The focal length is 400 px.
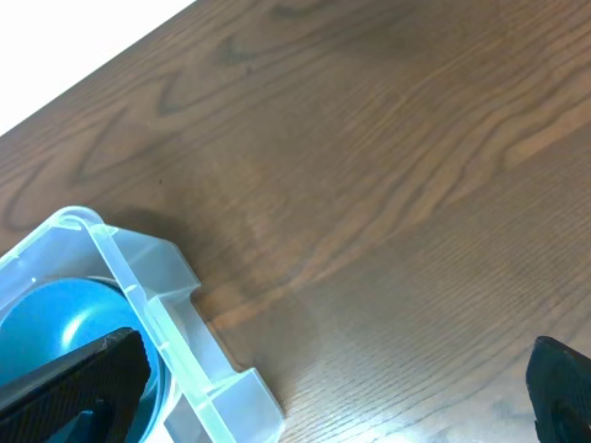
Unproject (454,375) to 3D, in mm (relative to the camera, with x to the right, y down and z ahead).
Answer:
(152, 147, 368)

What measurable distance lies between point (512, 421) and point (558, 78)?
0.328m

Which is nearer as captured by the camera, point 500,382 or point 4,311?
point 500,382

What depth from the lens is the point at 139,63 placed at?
488 millimetres

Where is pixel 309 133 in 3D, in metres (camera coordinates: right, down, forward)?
(0.016, -0.094, 0.425)

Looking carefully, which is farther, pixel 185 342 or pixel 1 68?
pixel 1 68

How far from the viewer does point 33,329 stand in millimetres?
400

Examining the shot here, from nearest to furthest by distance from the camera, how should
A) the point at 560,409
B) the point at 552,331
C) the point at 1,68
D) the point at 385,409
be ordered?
1. the point at 560,409
2. the point at 552,331
3. the point at 385,409
4. the point at 1,68

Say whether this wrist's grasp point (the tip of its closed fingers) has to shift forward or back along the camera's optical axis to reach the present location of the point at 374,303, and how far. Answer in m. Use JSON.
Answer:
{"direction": "forward", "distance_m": 0.299}

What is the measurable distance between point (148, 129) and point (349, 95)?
0.236 metres

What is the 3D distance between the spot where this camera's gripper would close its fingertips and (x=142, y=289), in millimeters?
255

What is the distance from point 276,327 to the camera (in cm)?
41.9

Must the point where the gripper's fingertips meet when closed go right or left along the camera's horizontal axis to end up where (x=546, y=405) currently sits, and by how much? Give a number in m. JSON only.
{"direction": "right", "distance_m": 0.045}

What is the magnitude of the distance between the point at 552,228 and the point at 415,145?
151 millimetres

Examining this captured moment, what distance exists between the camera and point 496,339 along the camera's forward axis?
14.17 inches

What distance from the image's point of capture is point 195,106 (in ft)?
1.522

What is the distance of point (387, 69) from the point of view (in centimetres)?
40.7

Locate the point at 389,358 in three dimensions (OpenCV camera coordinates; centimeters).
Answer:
(9.3, 13.5, 38.6)

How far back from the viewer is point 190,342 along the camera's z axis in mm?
374

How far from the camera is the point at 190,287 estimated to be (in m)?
0.412

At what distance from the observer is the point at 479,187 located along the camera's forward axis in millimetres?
374

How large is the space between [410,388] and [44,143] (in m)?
0.509

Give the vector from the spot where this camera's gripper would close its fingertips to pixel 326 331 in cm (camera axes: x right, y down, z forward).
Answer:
(2.4, 7.7, 31.0)

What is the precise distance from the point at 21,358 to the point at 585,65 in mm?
602

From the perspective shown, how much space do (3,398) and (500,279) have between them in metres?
0.381

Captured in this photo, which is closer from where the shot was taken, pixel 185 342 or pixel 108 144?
pixel 185 342

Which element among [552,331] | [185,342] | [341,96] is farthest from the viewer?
[341,96]
